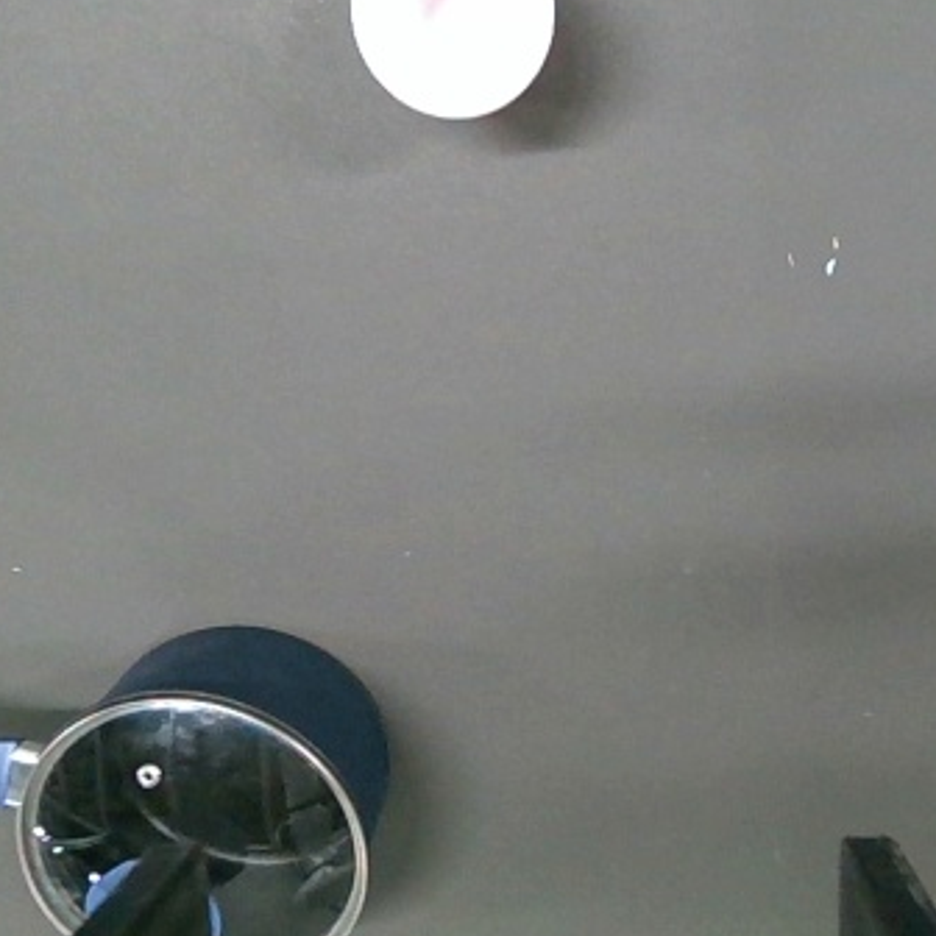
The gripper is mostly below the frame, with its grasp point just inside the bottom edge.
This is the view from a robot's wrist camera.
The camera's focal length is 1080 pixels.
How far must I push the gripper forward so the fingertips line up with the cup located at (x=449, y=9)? 13.1 in.
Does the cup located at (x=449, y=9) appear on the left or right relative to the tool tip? Left.
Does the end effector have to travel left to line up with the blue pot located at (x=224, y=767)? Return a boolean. True
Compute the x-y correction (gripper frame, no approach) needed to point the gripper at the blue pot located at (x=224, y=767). Left 6.8 in, then down 3.9 in.
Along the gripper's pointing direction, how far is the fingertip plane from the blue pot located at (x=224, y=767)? 14.1 in.
